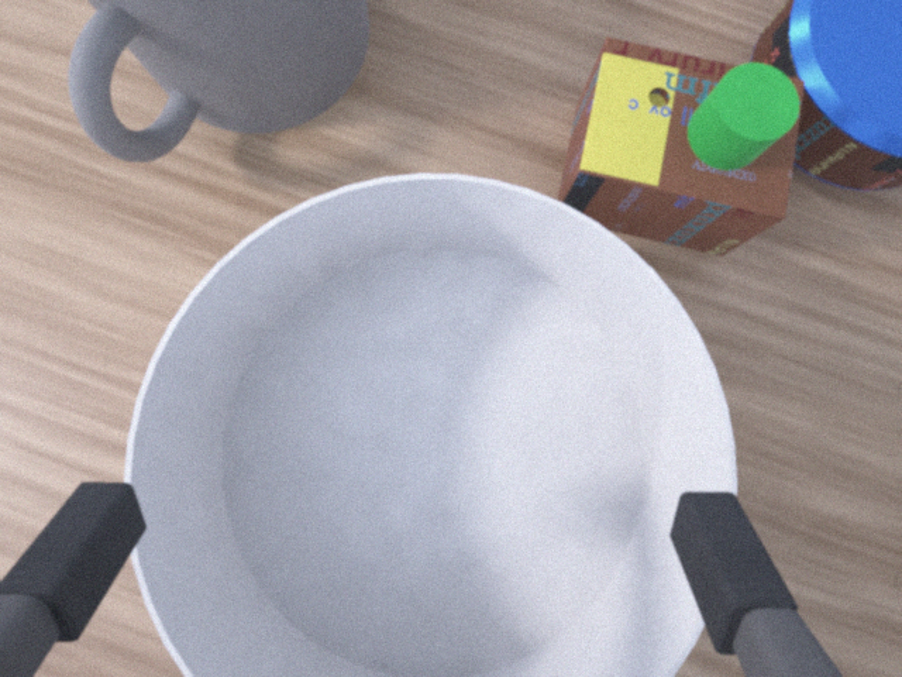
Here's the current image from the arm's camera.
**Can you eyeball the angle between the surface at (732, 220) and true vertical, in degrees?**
0

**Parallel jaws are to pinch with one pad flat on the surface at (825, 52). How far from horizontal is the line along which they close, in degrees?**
90

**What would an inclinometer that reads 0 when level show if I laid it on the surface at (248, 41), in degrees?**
90

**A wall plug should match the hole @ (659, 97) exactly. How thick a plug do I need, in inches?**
0.3

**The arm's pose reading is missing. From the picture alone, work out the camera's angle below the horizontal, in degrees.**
81

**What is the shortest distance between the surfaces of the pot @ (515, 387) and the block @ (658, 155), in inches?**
0.9

